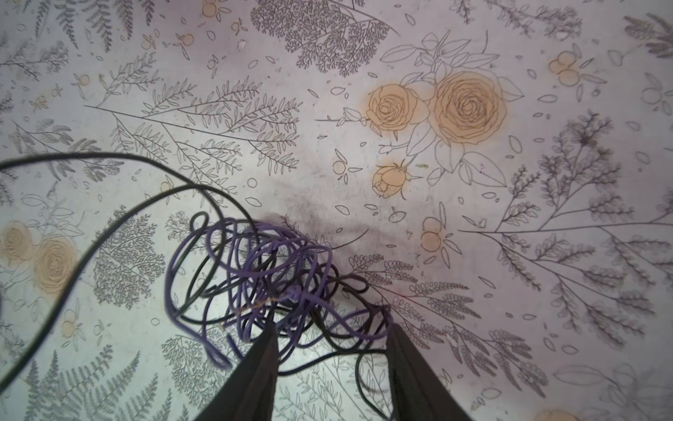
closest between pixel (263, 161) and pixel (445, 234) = pixel (445, 234)
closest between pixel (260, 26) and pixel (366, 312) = pixel (366, 312)
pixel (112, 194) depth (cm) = 16.4
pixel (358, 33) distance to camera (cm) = 14.4
